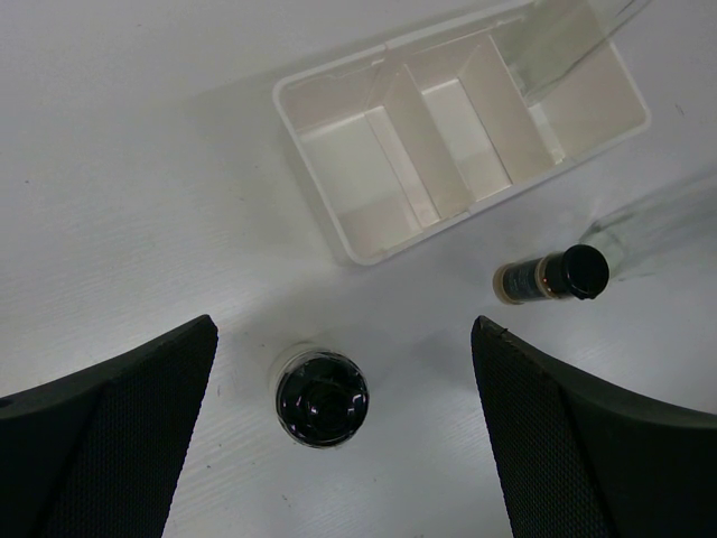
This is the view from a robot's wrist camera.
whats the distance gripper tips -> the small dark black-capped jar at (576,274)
about 24 centimetres

